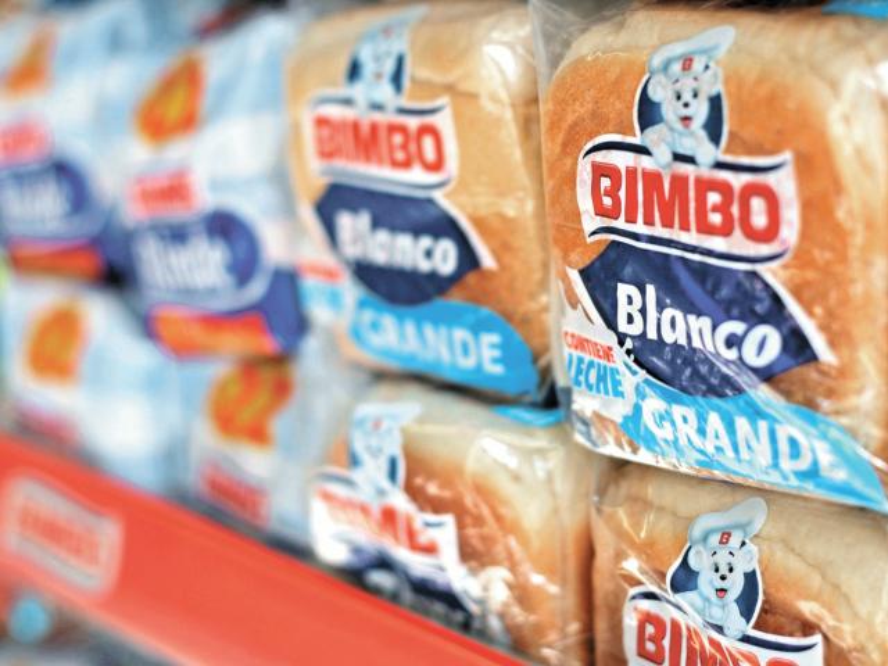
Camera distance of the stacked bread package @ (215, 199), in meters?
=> 0.676
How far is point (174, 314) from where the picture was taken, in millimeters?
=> 715
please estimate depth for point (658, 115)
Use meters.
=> 0.470
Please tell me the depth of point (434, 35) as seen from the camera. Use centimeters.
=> 54.8
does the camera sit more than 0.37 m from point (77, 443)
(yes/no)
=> yes
